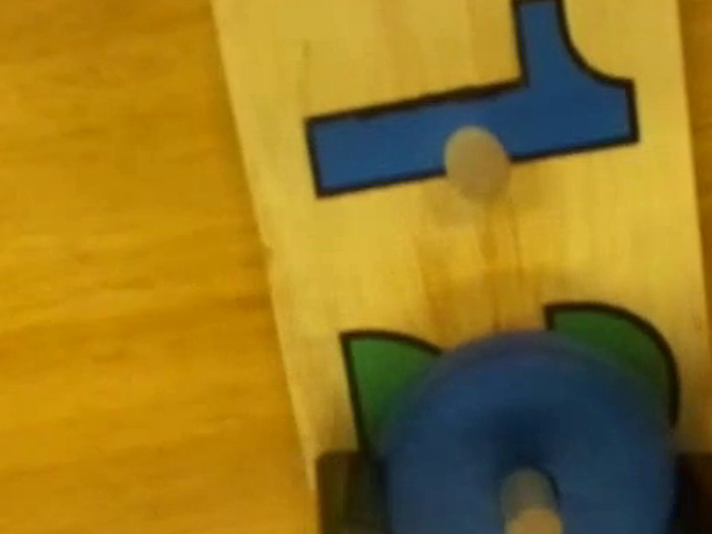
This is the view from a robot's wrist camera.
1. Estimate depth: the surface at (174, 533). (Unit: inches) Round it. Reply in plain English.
In camera coordinates, the surface at (174, 533) has a depth of 7 inches.
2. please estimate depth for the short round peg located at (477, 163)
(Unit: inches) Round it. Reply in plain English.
The camera is separated from the short round peg located at (477, 163) by 6 inches.
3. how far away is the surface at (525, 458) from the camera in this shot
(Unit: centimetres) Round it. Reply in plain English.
The surface at (525, 458) sits 16 centimetres from the camera.
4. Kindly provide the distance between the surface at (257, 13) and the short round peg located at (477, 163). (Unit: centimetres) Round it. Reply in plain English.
Measured point to point, the surface at (257, 13) and the short round peg located at (477, 163) are 3 centimetres apart.
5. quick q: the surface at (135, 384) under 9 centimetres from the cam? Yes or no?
No
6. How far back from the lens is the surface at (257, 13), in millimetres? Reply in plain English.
The depth of the surface at (257, 13) is 159 millimetres.
